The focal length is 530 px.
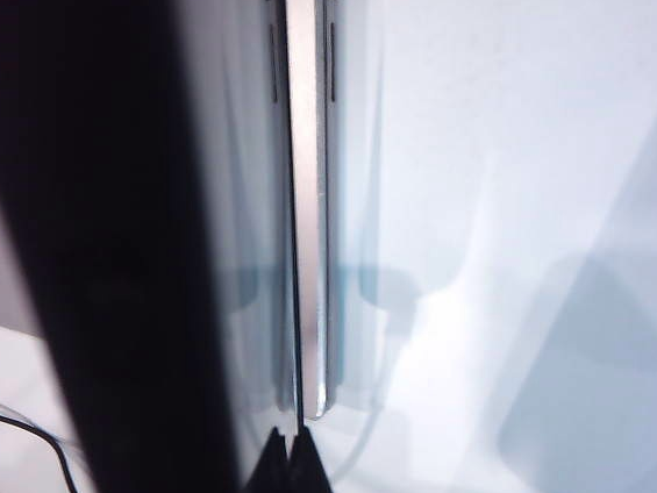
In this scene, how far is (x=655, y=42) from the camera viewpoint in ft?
0.482

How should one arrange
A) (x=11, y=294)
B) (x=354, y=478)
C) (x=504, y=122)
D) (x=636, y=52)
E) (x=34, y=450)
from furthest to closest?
(x=34, y=450)
(x=11, y=294)
(x=354, y=478)
(x=504, y=122)
(x=636, y=52)

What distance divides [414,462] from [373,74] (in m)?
0.152

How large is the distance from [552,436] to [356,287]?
87mm

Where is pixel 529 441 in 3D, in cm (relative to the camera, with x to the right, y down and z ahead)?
(7.2, 7.0, 19.1)

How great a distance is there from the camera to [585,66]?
15.6 centimetres

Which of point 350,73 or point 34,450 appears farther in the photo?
point 34,450

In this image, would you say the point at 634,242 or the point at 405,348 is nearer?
the point at 634,242

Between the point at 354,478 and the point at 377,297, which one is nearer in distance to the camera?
the point at 377,297

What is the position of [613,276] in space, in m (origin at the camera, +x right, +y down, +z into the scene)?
(0.088, 0.009, 0.165)

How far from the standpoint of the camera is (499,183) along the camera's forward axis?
0.574ft

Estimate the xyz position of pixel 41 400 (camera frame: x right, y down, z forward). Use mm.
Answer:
(-183, 98, 337)

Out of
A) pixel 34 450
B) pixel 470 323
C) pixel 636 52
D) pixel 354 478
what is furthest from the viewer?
pixel 34 450

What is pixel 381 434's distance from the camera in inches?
8.70

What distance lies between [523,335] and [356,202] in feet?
0.250

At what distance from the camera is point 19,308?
0.309 meters

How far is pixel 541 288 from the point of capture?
0.579ft

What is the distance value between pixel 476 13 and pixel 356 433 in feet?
0.552

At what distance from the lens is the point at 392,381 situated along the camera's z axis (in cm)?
21.3

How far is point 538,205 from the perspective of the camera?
17.1cm

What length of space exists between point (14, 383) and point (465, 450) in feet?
0.968

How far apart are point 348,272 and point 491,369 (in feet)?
0.210

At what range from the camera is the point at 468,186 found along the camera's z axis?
18.0 centimetres
